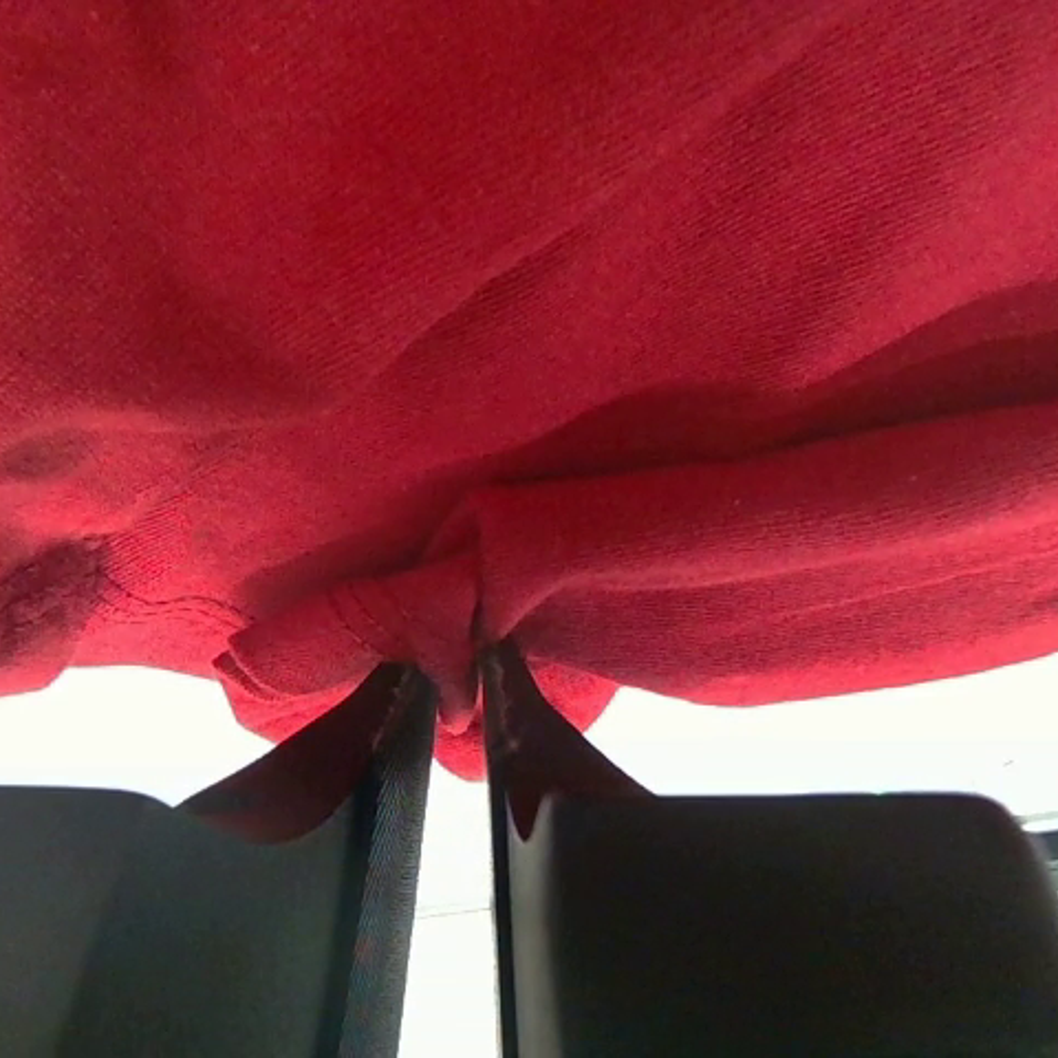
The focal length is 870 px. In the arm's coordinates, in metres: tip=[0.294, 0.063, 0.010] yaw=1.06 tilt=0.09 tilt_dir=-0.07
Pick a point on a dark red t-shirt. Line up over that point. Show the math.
Dark red t-shirt: pixel (492, 331)
Spot straight below the gripper: (456, 633)
Error right in the image: about 0.006 m
Error up in the image: about 0.067 m
Image right, in the arm's axes = (cos(yaw), sin(yaw)) = (cos(1.06), sin(1.06)) = (0.489, 0.872)
Image up, in the arm's axes = (-sin(yaw), cos(yaw)) = (-0.872, 0.489)
Move = error right * image right + error up * image up = 0.006 * (0.489, 0.872) + 0.067 * (-0.872, 0.489) = (-0.055, 0.038) m
Goal = tip + move = (0.294, 0.063) + (-0.055, 0.038) = (0.239, 0.101) m
Distance to move = sqrt((-0.055)^2 + 0.038^2) = 0.067 m
Lined up to begin with (within 0.02 m)? 0.067 >= 0.02, so no
